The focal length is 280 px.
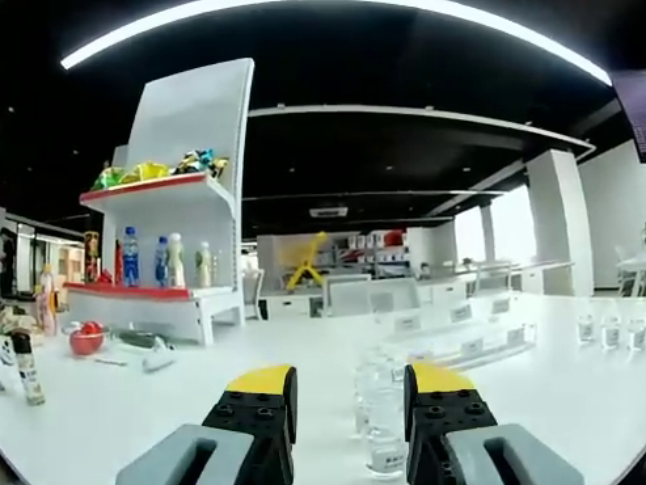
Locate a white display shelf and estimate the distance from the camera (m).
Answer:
[173, 213], 1.067 m

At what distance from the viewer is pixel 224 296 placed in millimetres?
949

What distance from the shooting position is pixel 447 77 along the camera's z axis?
7.823ft

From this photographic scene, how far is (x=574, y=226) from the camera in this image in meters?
2.998

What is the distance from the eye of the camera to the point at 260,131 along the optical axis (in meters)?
3.344

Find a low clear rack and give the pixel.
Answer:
(471,342)

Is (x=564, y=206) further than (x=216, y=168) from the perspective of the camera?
Yes

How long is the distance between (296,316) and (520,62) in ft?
11.660

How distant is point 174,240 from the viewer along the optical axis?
2.642ft

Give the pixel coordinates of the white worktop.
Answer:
(131, 416)

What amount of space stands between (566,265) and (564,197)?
114.4 centimetres

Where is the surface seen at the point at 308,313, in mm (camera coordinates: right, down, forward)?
(-142, 671, 2539)

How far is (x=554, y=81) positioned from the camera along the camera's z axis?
1978 mm

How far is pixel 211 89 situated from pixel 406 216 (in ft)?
16.849

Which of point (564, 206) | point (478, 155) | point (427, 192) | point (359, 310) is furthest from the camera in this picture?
point (427, 192)

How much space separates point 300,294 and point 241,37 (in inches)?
99.96

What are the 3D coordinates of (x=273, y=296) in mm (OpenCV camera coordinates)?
(-478, 517, 2570)

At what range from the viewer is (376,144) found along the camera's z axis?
3.763 m

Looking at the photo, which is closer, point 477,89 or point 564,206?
point 477,89

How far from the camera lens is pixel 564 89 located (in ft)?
6.665
